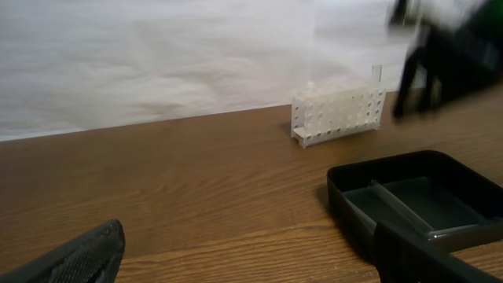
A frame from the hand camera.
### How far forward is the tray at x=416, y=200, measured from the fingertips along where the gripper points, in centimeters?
About 22 centimeters.

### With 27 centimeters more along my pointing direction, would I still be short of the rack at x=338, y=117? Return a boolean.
True

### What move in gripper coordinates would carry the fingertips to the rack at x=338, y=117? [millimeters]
Right by 150 millimeters, down by 100 millimeters, forward by 393 millimeters.

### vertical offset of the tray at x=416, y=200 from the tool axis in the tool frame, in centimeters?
Down by 15 centimeters.

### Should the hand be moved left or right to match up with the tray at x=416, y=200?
Right.

